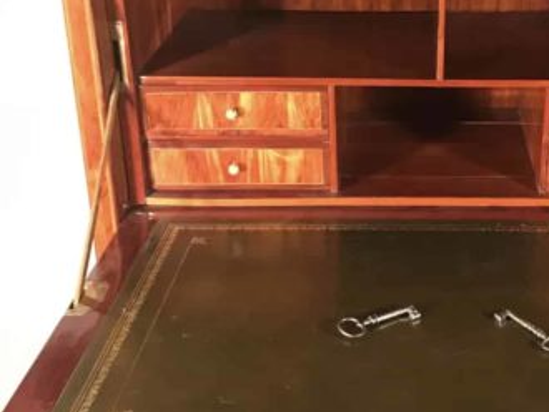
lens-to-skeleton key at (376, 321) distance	1.52 meters
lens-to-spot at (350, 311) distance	1.55 meters
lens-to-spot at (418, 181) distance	1.79 meters
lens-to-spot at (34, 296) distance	2.11 meters
